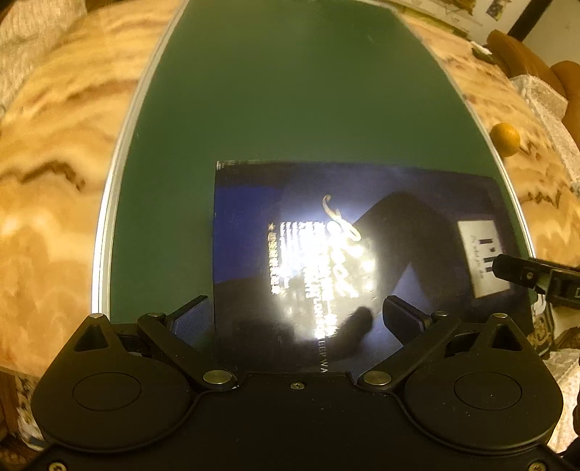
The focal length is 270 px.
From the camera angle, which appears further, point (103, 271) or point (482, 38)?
point (482, 38)

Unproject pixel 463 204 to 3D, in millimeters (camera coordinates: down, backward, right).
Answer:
(-23, -181, 129)

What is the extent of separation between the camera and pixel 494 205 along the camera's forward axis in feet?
0.60

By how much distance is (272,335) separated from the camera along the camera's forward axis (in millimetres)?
154

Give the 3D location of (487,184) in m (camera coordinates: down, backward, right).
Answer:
(-0.043, -0.191, 0.165)

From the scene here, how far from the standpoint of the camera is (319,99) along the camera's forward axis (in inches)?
12.63

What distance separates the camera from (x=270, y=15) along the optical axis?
403 mm

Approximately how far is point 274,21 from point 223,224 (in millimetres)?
449

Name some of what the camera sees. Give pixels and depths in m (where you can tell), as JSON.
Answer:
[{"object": "green mat", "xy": [290, 108], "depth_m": 0.305}, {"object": "marbled orange-white table", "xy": [54, 163]}, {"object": "orange fruit", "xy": [504, 139], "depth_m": 0.353}, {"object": "flat dark blue box", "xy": [362, 253], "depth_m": 0.164}]

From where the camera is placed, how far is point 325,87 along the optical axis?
0.33m

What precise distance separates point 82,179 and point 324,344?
0.30 m

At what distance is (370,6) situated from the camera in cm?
53.1

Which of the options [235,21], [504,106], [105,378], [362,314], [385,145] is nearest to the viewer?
[105,378]

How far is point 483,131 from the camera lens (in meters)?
0.39

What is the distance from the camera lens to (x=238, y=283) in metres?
0.16

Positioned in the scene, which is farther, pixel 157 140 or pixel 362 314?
pixel 157 140

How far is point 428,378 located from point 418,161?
315 mm

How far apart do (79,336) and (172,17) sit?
564mm
